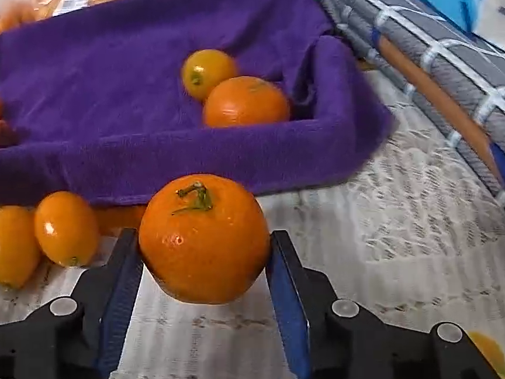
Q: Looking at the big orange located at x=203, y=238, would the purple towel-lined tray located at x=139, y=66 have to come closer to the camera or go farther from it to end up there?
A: closer
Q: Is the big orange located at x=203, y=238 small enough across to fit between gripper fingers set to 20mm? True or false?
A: false
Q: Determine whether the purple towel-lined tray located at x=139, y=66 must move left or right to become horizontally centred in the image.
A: right
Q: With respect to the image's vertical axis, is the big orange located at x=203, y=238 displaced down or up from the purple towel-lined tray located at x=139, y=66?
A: down
